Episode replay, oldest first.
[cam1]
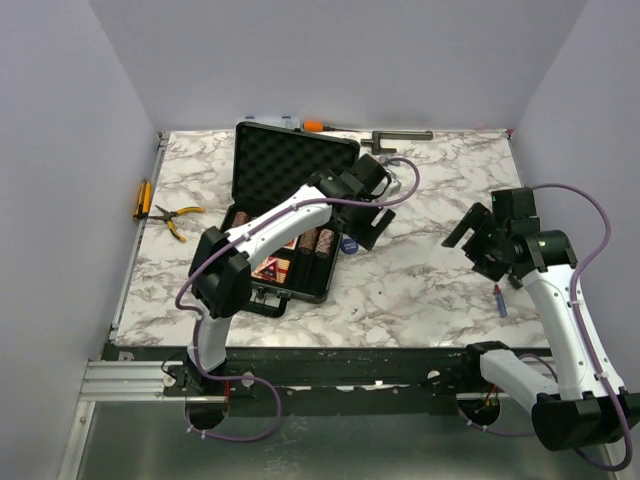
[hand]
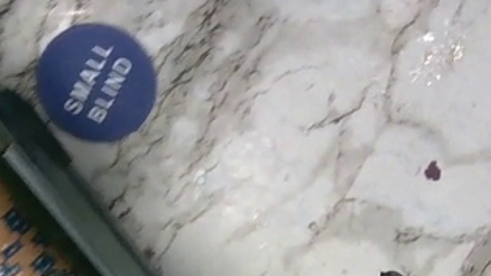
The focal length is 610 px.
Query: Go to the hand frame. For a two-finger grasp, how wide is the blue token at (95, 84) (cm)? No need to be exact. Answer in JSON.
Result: {"estimate_cm": 5}
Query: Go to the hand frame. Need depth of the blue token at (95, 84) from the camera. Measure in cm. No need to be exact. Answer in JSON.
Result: {"estimate_cm": 25}
